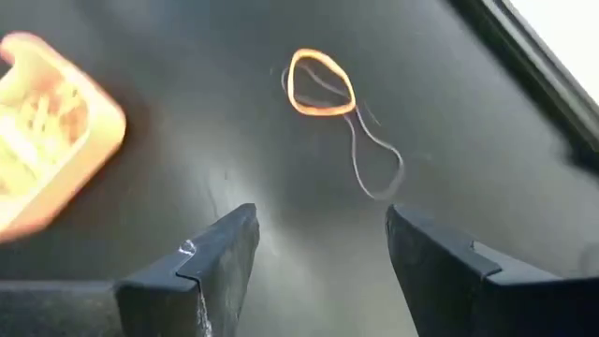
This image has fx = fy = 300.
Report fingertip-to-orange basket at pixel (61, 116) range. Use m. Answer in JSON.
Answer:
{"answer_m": 0.287}
